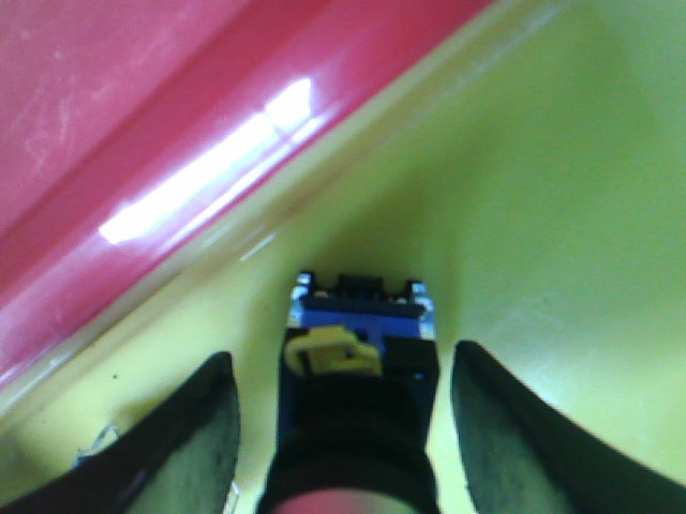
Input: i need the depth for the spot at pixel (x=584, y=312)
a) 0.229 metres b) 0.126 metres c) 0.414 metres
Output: b
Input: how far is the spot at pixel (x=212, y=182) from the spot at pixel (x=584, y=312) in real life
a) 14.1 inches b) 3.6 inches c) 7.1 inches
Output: b
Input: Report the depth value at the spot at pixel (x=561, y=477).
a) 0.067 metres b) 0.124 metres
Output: a
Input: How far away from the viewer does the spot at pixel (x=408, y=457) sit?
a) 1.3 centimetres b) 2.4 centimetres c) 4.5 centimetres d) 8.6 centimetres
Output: d
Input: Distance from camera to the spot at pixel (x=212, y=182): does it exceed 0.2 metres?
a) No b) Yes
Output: a
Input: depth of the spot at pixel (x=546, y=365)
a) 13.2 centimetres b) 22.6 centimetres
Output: a
